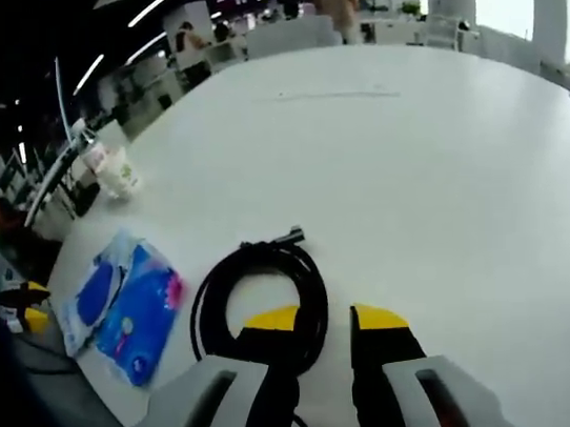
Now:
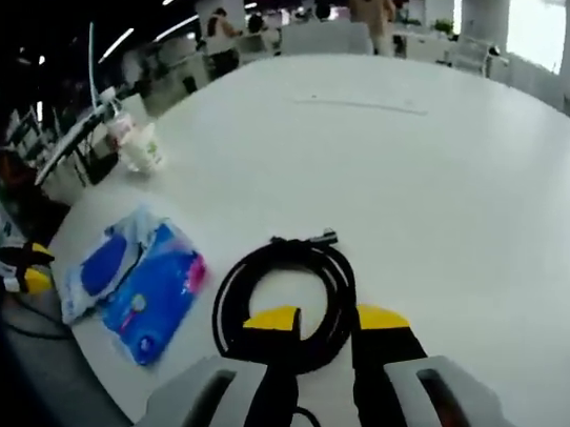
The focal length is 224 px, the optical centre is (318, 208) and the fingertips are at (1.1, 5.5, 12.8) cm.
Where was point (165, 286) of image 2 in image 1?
[148, 306]
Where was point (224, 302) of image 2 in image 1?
[201, 314]
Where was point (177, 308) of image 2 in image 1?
[161, 326]
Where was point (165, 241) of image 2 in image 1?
[143, 262]
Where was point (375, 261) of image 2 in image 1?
[349, 254]
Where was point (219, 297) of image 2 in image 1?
[196, 310]
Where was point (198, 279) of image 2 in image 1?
[176, 295]
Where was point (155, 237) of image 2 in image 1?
[133, 260]
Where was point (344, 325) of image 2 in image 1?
[319, 325]
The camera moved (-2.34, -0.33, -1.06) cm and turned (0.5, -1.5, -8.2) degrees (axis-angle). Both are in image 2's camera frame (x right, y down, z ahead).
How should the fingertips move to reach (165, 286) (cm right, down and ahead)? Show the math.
In image 1: (148, 306)
Lens distortion: too large to triangulate
Depth ≈ 16.0 cm
Right of the camera ≈ -13.9 cm
Down from the camera ≈ 7.1 cm
From the fingertips = (right, down, depth) − fingertips = (-13.9, 7.1, 16.0) − (1.1, 5.5, 12.8) = (-15.0, 1.6, 3.2) cm
Between the fingers? no
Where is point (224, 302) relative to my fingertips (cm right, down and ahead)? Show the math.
In image 1: (201, 314)
Lens distortion: too large to triangulate
Depth ≈ 15.5 cm
Right of the camera ≈ -7.4 cm
Down from the camera ≈ 7.5 cm
From the fingertips = (right, down, depth) − fingertips = (-7.4, 7.5, 15.5) − (1.1, 5.5, 12.8) = (-8.5, 2.0, 2.7) cm
Between the fingers? no
